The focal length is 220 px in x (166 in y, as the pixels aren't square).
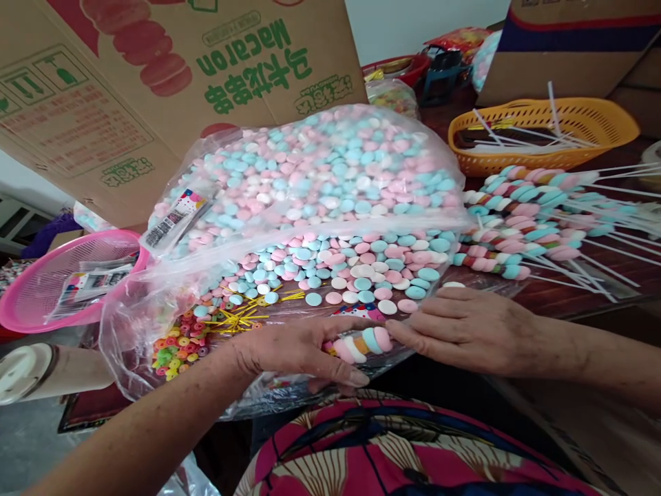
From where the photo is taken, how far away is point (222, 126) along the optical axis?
1.425 feet

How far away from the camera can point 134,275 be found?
28.6 cm

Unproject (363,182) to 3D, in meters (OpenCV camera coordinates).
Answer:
(0.049, -0.144, 0.388)

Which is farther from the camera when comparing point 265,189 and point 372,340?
point 265,189

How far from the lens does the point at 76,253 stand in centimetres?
102.2

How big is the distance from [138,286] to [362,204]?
0.42 m

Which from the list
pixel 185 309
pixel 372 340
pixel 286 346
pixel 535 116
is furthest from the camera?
pixel 535 116

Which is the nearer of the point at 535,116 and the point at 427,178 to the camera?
the point at 427,178

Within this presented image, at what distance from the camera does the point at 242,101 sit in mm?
429

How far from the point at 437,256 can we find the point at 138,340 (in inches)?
19.36

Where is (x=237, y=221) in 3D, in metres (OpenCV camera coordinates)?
(-0.168, -0.063, 0.367)

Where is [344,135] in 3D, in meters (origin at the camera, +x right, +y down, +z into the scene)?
(0.020, -0.263, 0.404)

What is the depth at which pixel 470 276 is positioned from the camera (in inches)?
15.48

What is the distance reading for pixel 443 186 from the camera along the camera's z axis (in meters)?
0.40

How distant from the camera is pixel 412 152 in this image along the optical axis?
400mm

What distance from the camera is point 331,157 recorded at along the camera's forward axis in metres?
0.40

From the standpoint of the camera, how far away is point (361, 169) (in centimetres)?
39.1

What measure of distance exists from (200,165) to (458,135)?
0.57 meters

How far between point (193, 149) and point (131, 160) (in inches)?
5.26

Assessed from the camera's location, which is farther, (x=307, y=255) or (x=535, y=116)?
(x=535, y=116)

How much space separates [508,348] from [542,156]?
46.4 centimetres

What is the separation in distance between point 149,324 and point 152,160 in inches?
17.00

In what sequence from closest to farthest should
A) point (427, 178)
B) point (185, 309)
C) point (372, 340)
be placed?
point (372, 340) < point (185, 309) < point (427, 178)
